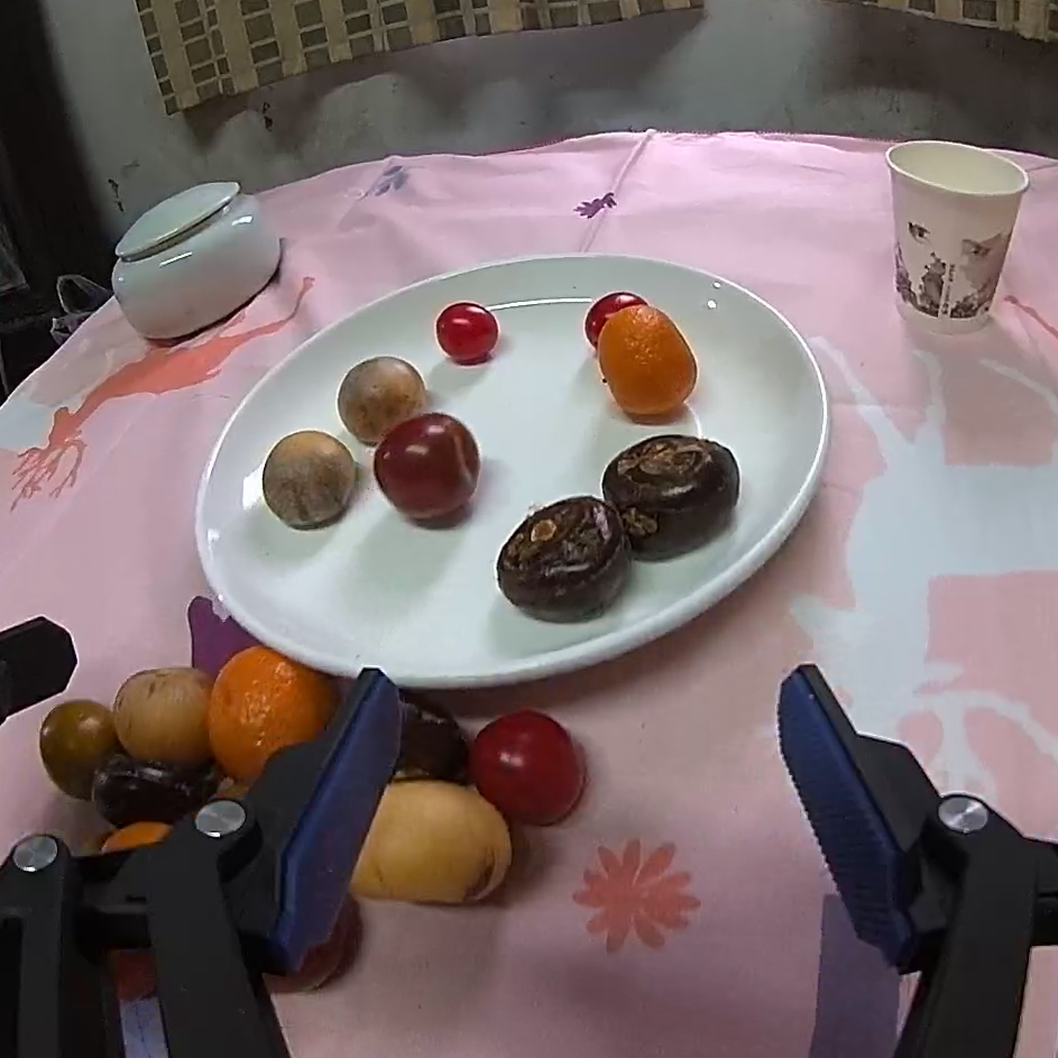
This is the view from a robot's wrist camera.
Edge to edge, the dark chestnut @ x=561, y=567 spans four centimetres.
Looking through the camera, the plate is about twenty-five centimetres away.
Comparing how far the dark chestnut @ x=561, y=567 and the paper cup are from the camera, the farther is the paper cup.
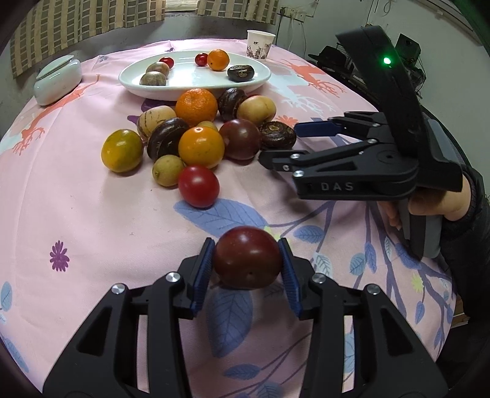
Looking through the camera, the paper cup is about thirty-five centimetres away.
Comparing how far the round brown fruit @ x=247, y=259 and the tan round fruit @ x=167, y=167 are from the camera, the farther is the tan round fruit.
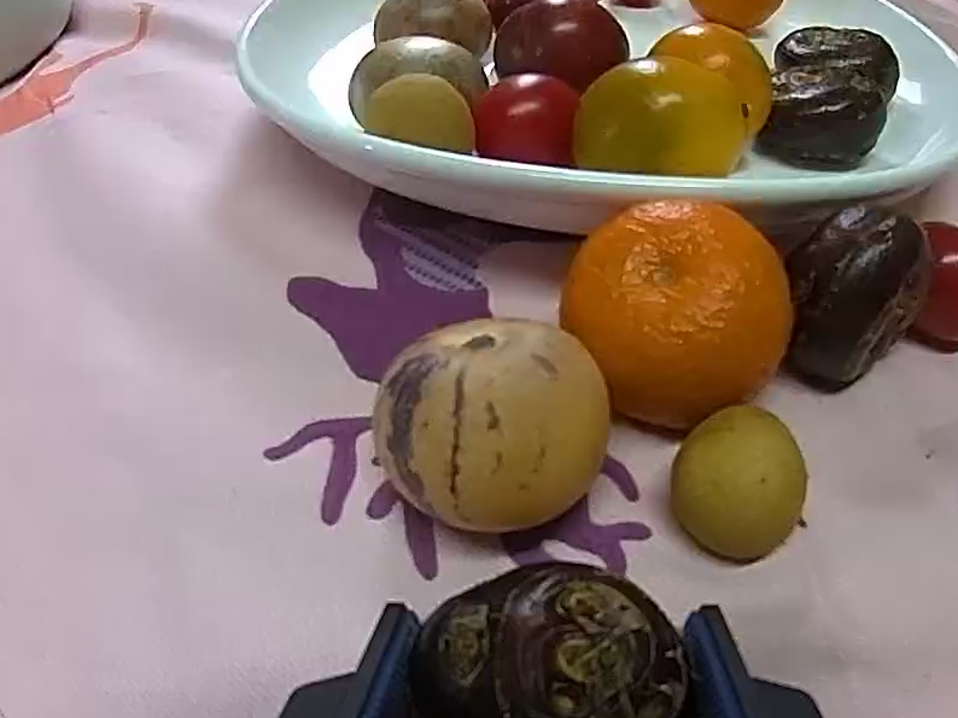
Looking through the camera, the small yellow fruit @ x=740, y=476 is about twelve centimetres away.
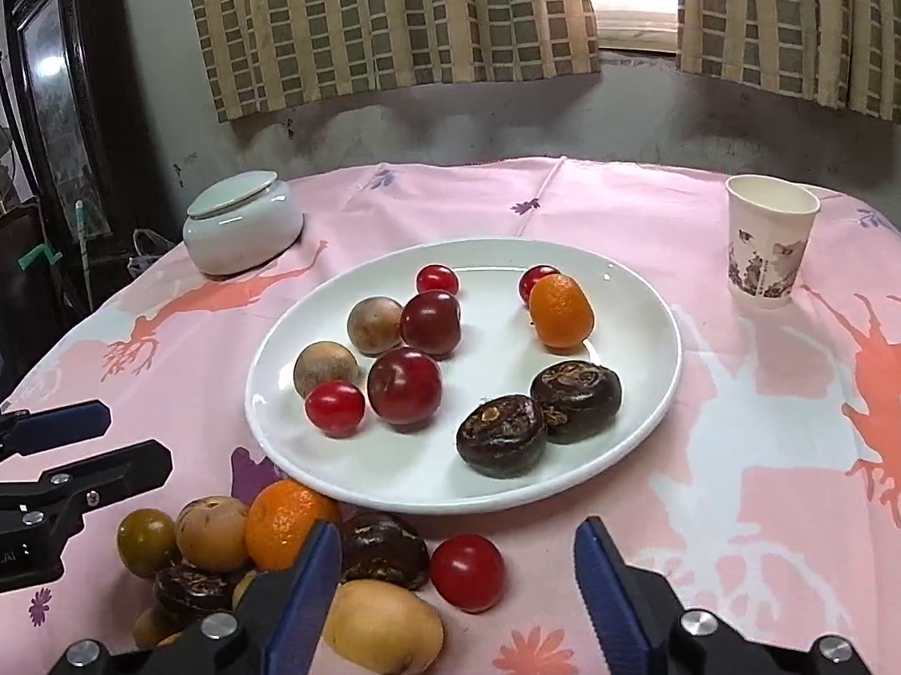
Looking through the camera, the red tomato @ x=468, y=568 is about nineteen centimetres away.
